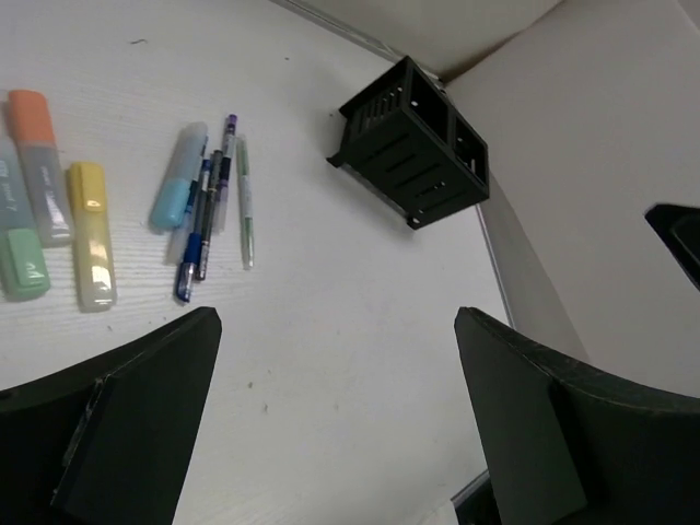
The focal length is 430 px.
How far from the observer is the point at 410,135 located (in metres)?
0.51

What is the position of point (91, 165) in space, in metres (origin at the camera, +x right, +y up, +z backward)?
(-0.209, 0.082, -0.338)

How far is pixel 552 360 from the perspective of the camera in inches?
3.67

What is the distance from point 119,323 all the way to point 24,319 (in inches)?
2.38

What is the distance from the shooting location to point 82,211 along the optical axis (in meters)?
0.33

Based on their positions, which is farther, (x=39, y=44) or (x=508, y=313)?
(x=508, y=313)

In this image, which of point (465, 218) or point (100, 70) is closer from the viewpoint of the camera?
point (100, 70)

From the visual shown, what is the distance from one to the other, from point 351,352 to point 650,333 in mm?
568

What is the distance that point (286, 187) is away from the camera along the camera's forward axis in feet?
1.64

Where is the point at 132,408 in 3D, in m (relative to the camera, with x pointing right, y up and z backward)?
(-0.047, -0.030, -0.091)

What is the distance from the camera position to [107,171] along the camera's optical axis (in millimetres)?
359

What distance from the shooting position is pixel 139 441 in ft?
0.31

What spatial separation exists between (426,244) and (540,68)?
0.46 meters

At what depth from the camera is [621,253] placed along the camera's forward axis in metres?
0.76

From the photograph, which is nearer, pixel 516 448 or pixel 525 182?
pixel 516 448

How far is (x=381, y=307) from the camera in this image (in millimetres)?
559

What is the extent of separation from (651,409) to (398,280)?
1.798 feet
